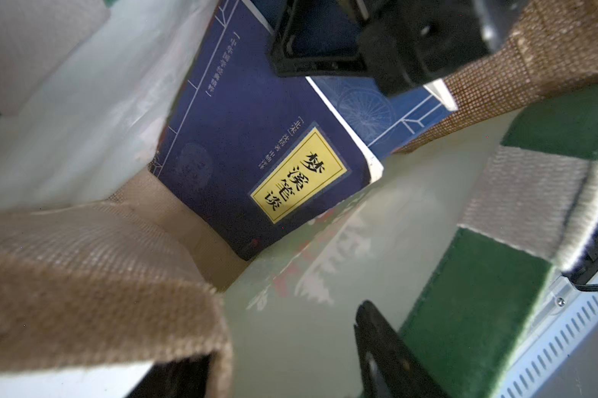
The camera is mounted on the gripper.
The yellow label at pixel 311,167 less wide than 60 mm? yes
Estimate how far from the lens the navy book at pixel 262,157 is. approximately 192 mm
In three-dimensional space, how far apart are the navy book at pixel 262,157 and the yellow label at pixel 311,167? approximately 38 mm
